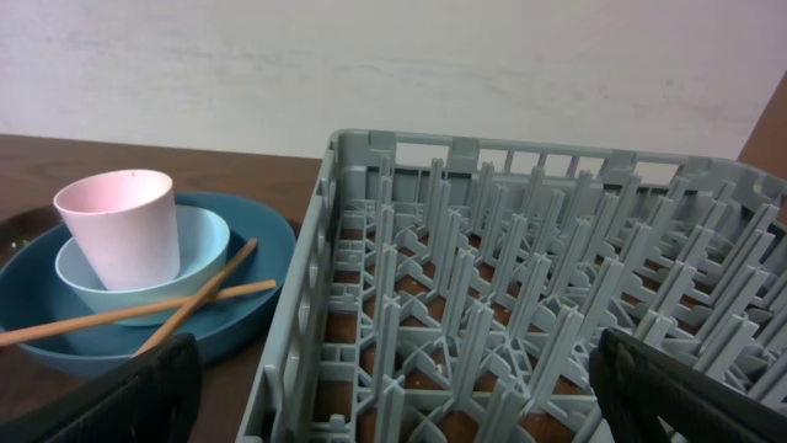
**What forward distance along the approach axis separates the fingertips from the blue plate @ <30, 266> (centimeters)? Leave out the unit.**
17.7

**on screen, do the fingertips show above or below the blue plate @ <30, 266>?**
below

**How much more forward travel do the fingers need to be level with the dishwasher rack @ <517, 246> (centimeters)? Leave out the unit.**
22.5

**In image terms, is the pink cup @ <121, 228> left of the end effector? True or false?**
true

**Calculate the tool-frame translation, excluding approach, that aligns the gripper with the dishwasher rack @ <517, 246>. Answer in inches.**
right: 4.1 / down: 3.5

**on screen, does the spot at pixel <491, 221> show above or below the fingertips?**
above

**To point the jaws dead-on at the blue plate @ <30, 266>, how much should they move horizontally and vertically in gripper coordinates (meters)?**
left: 0.266 / down: 0.081

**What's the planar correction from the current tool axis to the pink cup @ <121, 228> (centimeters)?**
left: 19.1 / down: 5.0

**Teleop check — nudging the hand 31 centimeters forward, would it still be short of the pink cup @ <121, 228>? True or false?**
false

